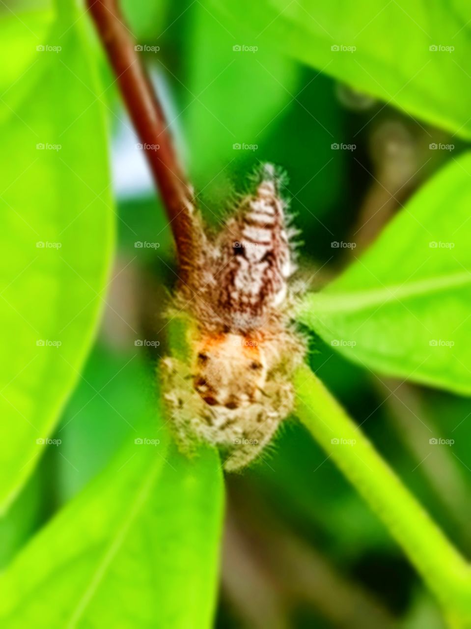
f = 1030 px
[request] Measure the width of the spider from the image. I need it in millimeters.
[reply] 5 mm
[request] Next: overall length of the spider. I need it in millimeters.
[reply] 12 mm
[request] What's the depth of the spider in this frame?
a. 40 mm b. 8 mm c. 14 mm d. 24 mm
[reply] a
